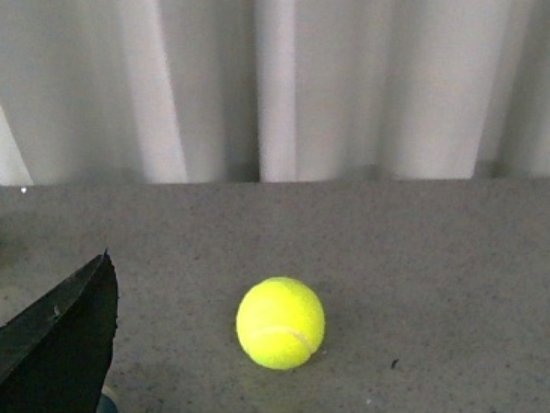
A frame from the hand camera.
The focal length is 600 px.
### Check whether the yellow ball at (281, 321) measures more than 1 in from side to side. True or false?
true

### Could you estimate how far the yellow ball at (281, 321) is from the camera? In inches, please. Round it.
Around 17 in.

